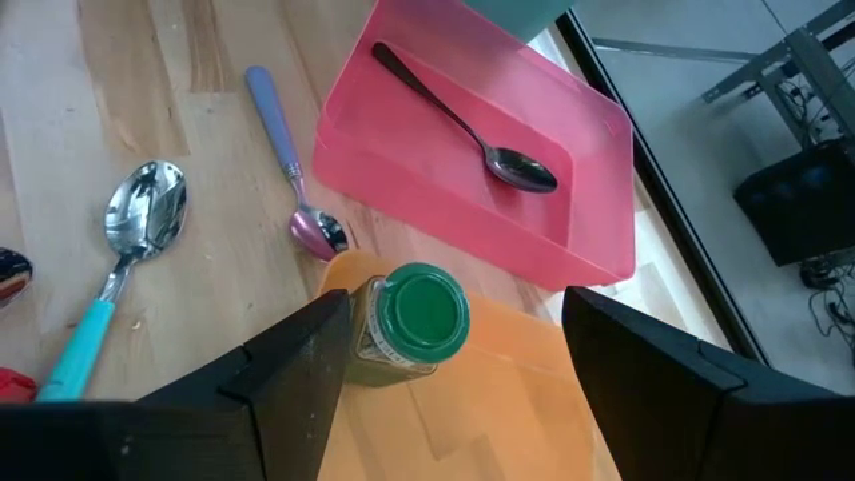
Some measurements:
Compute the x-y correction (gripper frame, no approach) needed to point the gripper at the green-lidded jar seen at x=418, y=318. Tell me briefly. Move 0.5 inches left and 1.6 inches down.
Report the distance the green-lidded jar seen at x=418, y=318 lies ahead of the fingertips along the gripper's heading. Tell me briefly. Roughly 2.6 inches.
